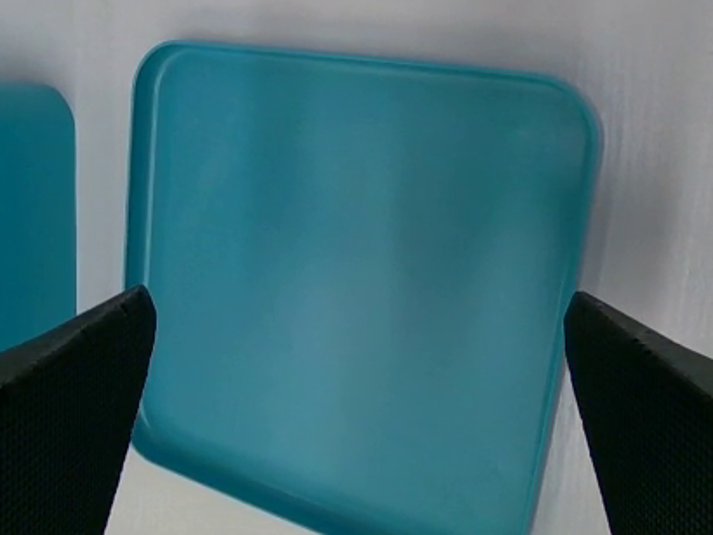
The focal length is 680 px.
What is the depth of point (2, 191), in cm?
28.0
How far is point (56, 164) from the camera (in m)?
0.304
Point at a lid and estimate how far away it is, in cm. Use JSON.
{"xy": [357, 230], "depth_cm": 25.8}
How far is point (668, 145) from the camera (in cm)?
21.0
